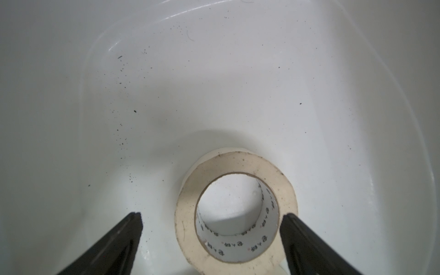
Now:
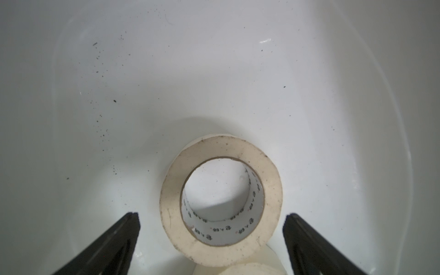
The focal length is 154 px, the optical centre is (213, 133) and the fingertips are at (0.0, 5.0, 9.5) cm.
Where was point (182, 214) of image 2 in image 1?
[196, 228]
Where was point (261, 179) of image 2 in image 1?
[276, 197]
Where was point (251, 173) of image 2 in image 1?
[265, 189]
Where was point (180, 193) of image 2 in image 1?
[195, 207]
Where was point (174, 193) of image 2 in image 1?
[189, 206]
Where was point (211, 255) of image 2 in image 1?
[223, 272]
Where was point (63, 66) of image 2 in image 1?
[90, 76]
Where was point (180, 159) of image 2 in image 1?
[196, 172]
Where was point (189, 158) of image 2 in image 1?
[205, 172]
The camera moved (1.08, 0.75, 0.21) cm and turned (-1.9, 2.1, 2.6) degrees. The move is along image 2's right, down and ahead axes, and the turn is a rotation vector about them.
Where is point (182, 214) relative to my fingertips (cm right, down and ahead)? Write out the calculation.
Same point in image 1: (196, 228)
Lens distortion: small
Without the rotation = (196, 228) rotated by (1.9, -2.1, -2.6) degrees = (195, 222)
Shift in x = 195 − 182 = 13 px
Pixels from centre = 195 − 213 = -18 px
Depth = (focal length × move right − pixels from centre × move ahead) ÷ shift = (154 × 1.08 − (-18) × 0.21) ÷ 13 = (166.32 − (-3.78)) ÷ 13 = 170.1 ÷ 13 = 13.1 cm
Right of the camera ≈ -2.6 cm
Down from the camera ≈ 6.5 cm
Offset = (right, down, depth) − fingertips = (-2.6, 6.5, 13.1) − (0.0, 5.0, 9.5) = (-2.6, 1.5, 3.6) cm
Would the fingertips close on that exact spot? no
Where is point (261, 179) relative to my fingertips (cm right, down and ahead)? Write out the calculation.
Same point in image 1: (276, 197)
Lens distortion: small
Without the rotation = (276, 197) rotated by (1.9, -2.1, -2.6) degrees = (271, 188)
Shift in x = 271 − 261 = 10 px
Pixels from centre = 271 − 213 = 58 px
Depth = (focal length × move right − pixels from centre × move ahead) ÷ shift = (154 × 1.08 − 58 × 0.21) ÷ 10 = (166.32 − 12.18) ÷ 10 = 154.14 ÷ 10 = 15.4 cm
Right of the camera ≈ 4.8 cm
Down from the camera ≈ 4.3 cm
Offset = (right, down, depth) − fingertips = (4.8, 4.3, 15.4) − (0.0, 5.0, 9.5) = (4.8, -0.7, 5.9) cm
Would the fingertips close on that exact spot? no
